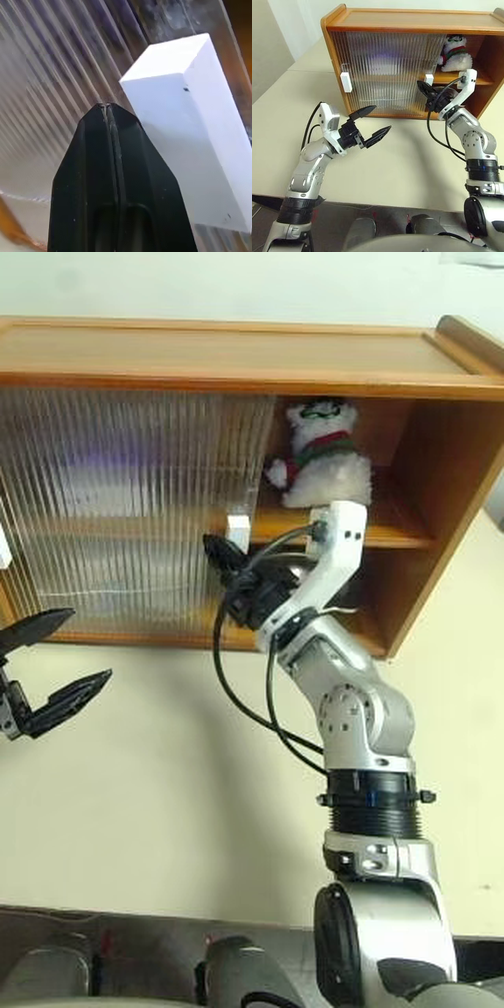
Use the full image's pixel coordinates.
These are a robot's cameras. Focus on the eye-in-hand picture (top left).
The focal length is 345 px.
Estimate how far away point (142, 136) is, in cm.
8.6
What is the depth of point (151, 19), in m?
0.104
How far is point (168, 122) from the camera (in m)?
0.092
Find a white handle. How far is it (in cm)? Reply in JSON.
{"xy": [193, 125], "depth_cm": 8.9}
